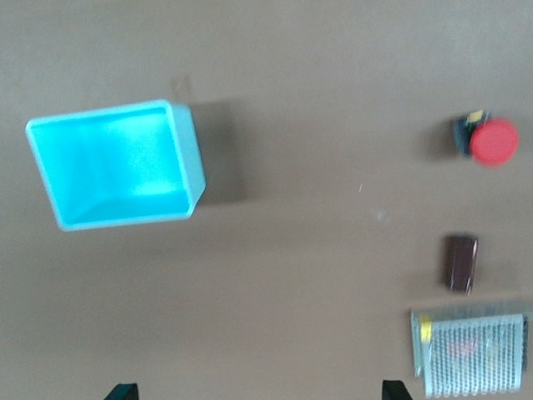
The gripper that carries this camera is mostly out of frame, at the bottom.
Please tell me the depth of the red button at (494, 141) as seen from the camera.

34.7 centimetres.

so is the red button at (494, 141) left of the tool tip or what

No.

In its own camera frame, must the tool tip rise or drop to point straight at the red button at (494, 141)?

Up.

